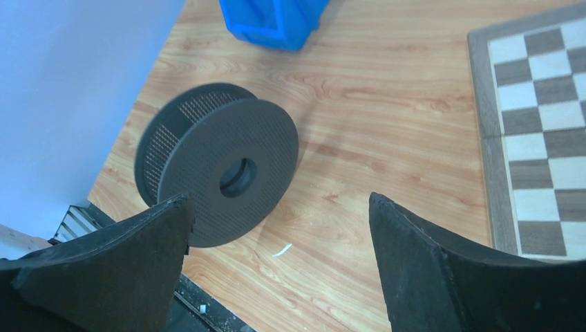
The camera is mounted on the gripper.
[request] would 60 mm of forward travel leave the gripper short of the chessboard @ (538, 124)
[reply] yep
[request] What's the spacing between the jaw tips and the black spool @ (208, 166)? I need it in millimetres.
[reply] roughly 176 mm
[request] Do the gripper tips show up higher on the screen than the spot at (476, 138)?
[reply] nope
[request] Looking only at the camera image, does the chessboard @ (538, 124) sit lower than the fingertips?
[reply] nope
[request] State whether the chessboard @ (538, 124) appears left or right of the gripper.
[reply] right
